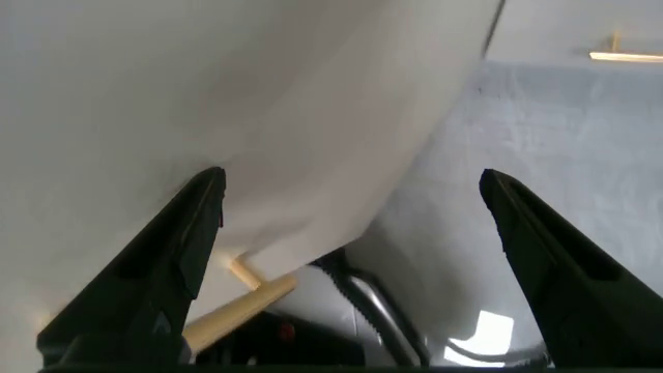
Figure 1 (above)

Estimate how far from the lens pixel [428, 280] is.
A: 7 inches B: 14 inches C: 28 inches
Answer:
C: 28 inches
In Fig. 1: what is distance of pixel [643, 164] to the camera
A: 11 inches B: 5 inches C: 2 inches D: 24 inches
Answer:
D: 24 inches
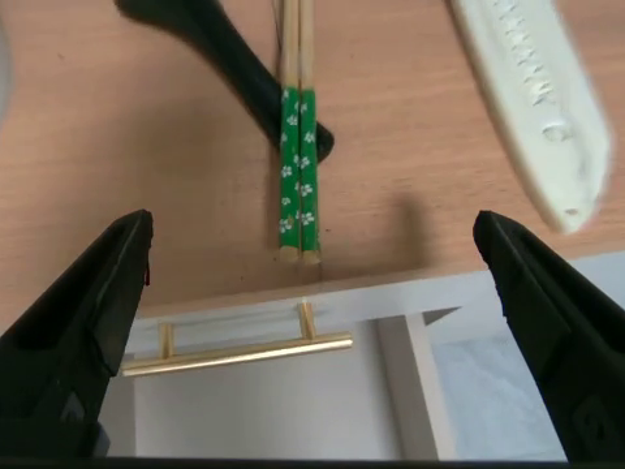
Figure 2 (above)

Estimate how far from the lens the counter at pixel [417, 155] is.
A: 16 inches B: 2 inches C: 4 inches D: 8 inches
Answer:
D: 8 inches
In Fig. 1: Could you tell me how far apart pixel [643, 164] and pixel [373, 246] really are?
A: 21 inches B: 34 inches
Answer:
A: 21 inches
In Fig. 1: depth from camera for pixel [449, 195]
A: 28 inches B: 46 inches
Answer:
A: 28 inches
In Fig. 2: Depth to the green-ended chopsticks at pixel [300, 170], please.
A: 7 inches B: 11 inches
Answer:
A: 7 inches
